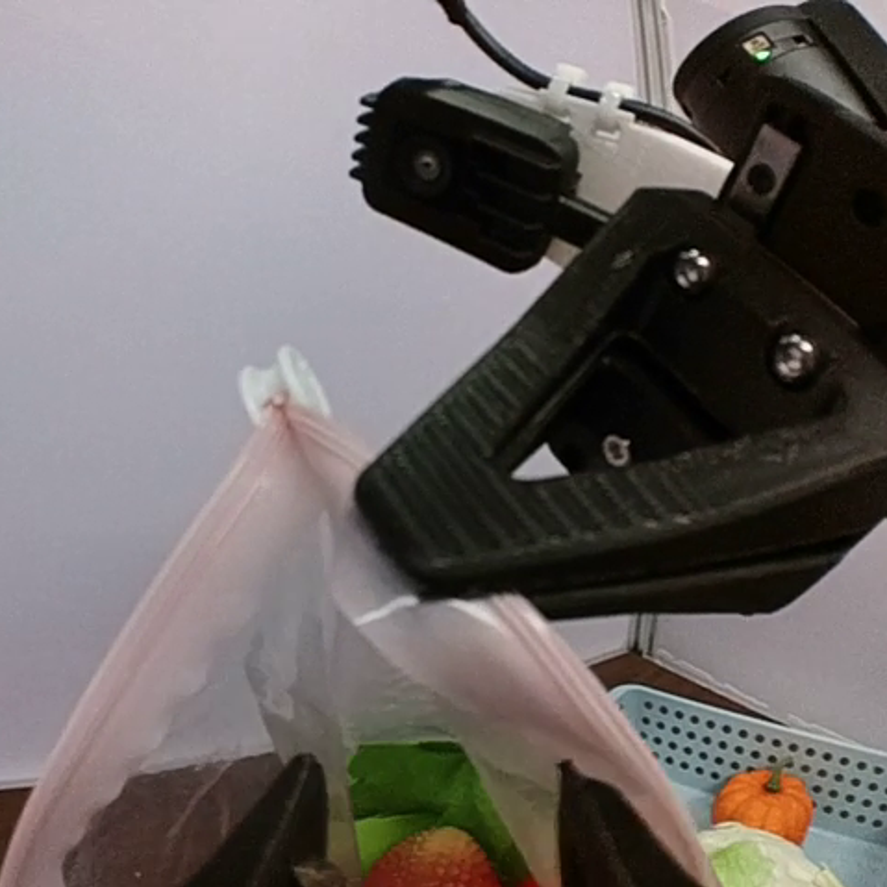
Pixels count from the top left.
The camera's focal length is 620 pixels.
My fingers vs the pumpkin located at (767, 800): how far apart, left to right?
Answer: 23.5 centimetres right.
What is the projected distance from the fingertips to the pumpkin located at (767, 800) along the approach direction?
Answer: 16.8 centimetres.
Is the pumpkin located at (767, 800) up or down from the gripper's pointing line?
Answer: Down.
